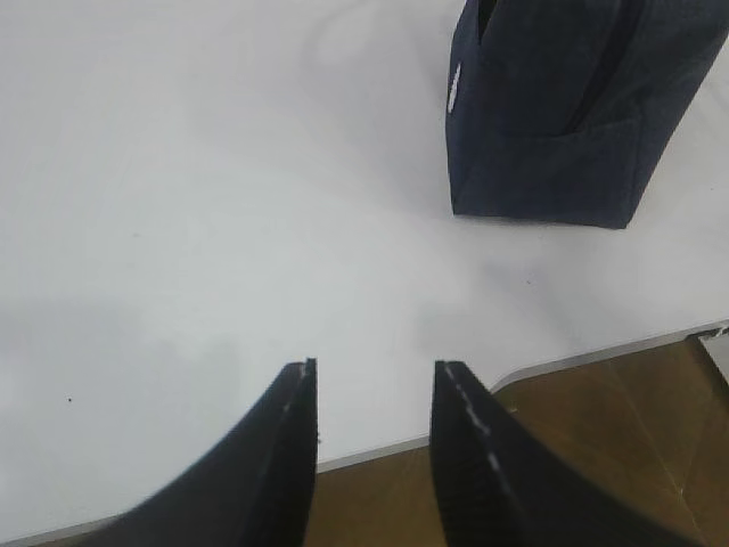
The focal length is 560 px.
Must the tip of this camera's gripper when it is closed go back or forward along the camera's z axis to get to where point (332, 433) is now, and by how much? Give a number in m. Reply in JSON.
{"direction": "forward", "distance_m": 0.229}

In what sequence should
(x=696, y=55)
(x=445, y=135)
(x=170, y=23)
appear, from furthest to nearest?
(x=170, y=23) > (x=445, y=135) > (x=696, y=55)

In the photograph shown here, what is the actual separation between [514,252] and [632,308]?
8.6cm

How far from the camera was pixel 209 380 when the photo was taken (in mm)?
374

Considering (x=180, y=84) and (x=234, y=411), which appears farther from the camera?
(x=180, y=84)

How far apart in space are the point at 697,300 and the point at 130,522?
0.40 metres

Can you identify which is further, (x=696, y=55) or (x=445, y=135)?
(x=445, y=135)

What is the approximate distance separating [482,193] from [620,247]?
0.11m

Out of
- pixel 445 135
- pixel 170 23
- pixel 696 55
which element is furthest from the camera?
pixel 170 23

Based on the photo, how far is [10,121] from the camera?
0.53 metres

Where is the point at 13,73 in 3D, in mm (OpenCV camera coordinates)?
(-352, -182, 567)

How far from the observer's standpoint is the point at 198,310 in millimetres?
403

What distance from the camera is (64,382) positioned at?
380 millimetres

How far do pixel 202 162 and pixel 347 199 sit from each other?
0.444ft

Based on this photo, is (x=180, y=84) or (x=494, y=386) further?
(x=180, y=84)

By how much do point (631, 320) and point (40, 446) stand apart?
1.284 ft

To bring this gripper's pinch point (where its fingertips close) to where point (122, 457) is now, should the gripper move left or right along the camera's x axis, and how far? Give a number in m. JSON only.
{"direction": "left", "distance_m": 0.152}

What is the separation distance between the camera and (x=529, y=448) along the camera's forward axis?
0.272 ft

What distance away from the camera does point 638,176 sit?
39.3cm

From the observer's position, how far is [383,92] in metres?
0.52

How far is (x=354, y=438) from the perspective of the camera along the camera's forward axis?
1.140 ft

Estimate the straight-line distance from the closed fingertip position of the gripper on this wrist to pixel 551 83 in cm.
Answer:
25.9

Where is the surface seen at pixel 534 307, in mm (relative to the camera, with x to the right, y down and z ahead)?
(117, 36, 387)

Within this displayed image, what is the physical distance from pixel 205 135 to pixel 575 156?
1.029ft

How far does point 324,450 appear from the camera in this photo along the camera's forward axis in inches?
13.62

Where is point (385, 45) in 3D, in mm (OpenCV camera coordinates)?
(21, -210, 564)

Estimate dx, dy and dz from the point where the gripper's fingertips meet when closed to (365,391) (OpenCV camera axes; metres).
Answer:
(-0.002, 0.056, 0.242)
